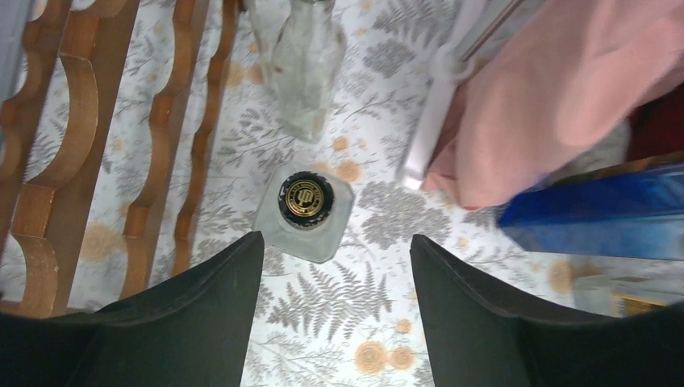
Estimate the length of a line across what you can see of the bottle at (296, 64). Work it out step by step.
Real span ≈ 5.4 cm
Edges: (272, 58), (335, 75)
Span in the image = √((335 - 272)² + (75 - 58)²) = 65 px
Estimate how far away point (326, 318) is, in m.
0.435
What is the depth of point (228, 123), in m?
0.448
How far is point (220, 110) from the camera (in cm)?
44.8
